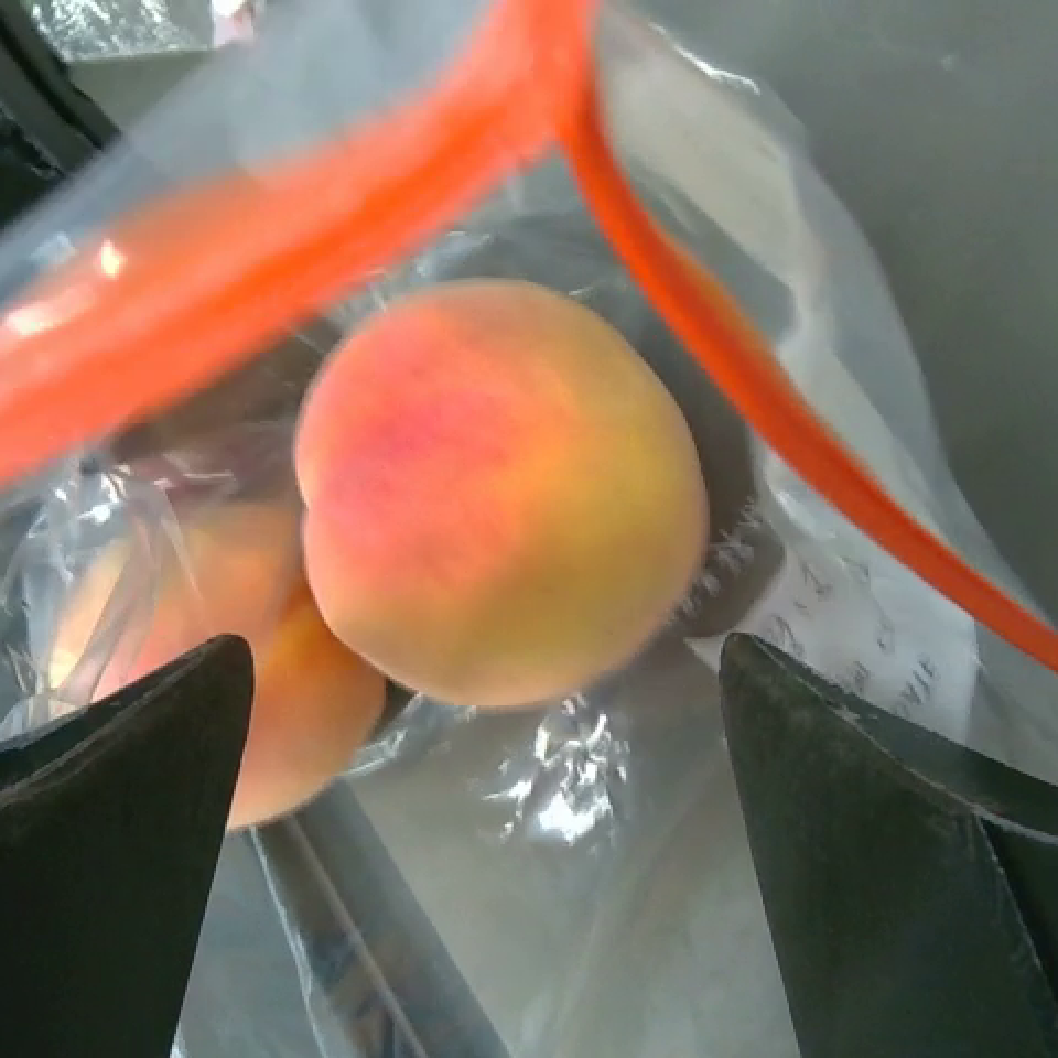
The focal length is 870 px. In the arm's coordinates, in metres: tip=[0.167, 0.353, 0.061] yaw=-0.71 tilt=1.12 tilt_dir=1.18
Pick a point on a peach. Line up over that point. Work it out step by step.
Peach: pixel (497, 497)
Where the gripper would land: (485, 653)
Error right in the picture ≈ 0.008 m
Error up in the picture ≈ 0.026 m
Picture right, in the arm's axes = (cos(yaw), sin(yaw)) = (cos(-0.71), sin(-0.71)) = (0.758, -0.652)
Picture up, in the arm's axes = (-sin(yaw), cos(yaw)) = (0.652, 0.758)
Move = error right × picture right + error up × picture up = 0.008 × (0.758, -0.652) + 0.026 × (0.652, 0.758) = (0.023, 0.014) m
Target = tip + move = (0.167, 0.353) + (0.023, 0.014) = (0.190, 0.367) m
Length of the move = √(0.023² + 0.014²) = 0.027 m
Lined up before the move (within 0.02 m)? 0.027 ≥ 0.02, so no
